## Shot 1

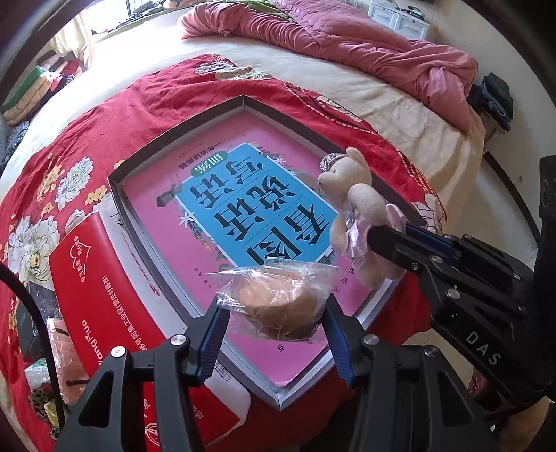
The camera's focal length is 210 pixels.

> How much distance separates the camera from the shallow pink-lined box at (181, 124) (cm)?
Roughly 22.8 cm.
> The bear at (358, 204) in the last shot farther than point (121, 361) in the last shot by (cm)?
It's 6.9 cm farther away.
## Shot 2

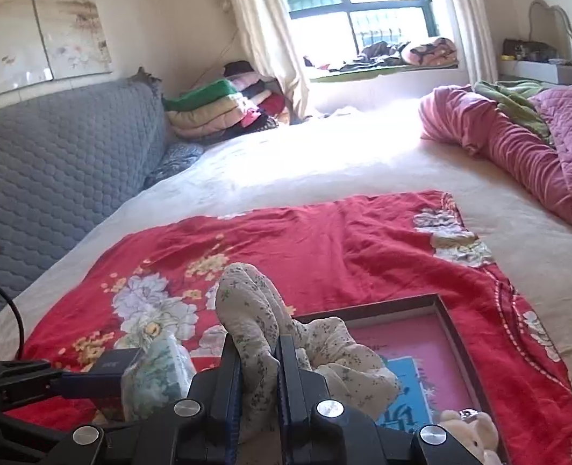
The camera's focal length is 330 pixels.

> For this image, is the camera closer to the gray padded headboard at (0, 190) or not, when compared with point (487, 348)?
No
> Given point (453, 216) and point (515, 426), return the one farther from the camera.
It's point (453, 216).
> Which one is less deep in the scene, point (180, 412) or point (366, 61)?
Point (180, 412) sits closer.
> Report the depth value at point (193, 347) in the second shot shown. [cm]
Somewhere near 43.6 cm.
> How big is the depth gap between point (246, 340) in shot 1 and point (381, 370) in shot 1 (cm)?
Just about 10.6 cm.
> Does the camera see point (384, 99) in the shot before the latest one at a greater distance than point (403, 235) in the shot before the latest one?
Yes
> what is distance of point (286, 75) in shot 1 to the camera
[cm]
Roughly 35.9 cm from the viewpoint.
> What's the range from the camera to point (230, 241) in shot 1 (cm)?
Somewhere near 19.8 cm.
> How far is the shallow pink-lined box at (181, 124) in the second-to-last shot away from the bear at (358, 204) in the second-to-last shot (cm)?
My estimate is 24.2 cm.
